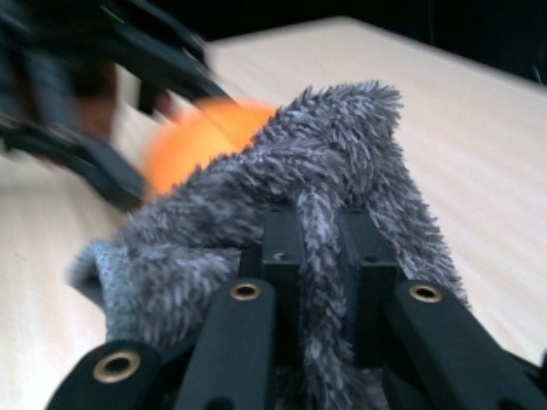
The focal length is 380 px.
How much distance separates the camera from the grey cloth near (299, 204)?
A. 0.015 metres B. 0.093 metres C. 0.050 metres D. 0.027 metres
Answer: B.
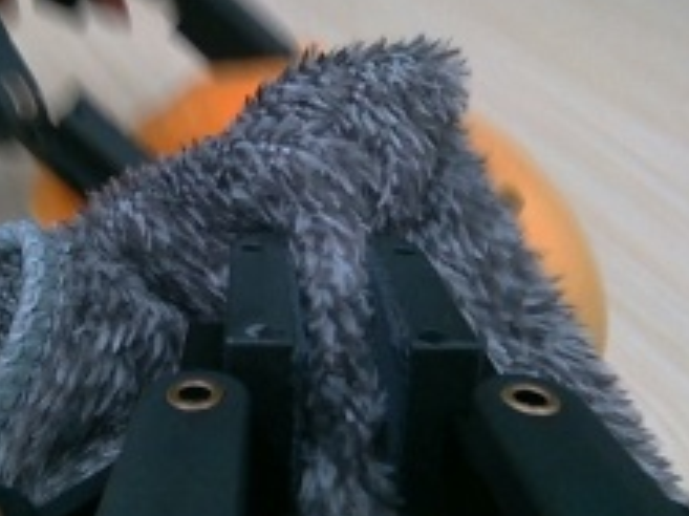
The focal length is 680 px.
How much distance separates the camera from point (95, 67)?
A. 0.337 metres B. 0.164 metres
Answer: A.
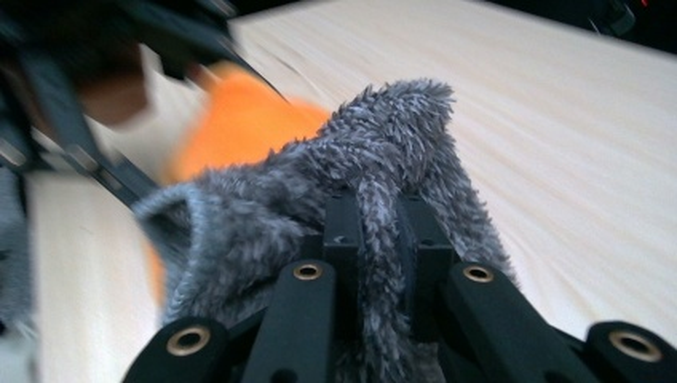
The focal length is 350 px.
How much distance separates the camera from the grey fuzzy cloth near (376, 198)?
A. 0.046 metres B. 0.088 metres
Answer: B.
